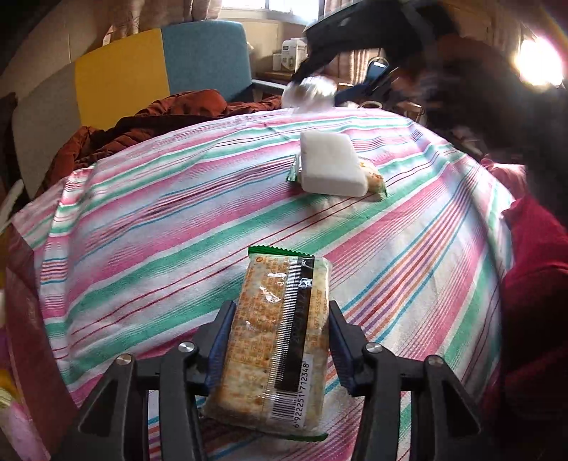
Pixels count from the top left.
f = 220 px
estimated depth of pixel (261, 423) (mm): 68
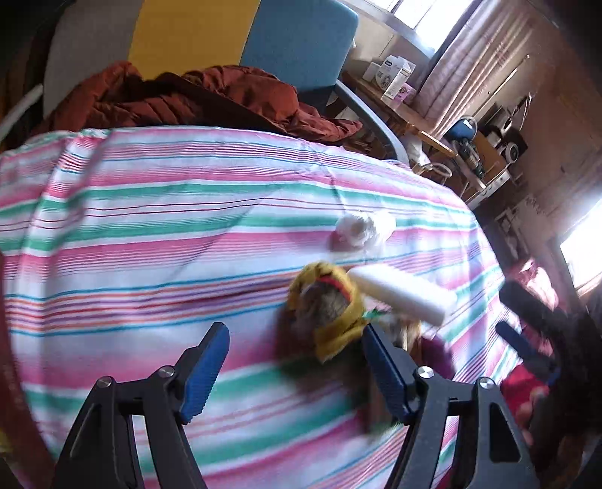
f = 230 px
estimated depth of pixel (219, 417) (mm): 123
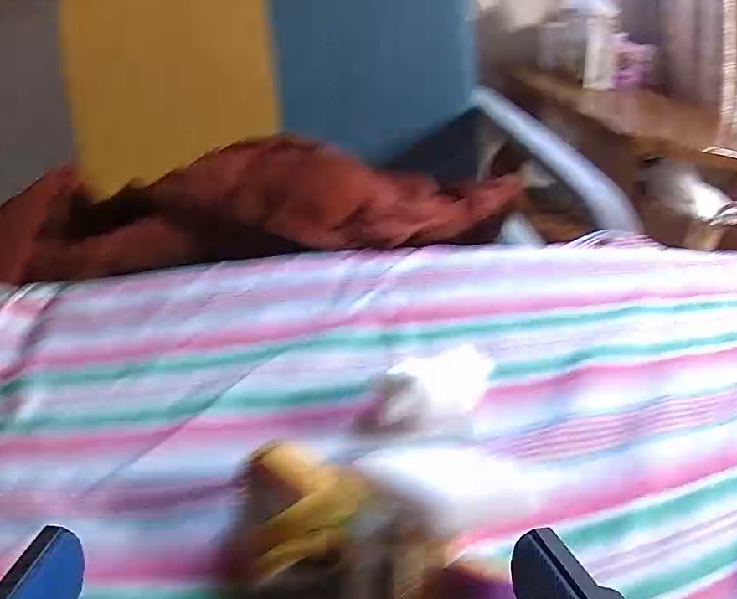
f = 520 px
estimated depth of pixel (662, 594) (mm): 218
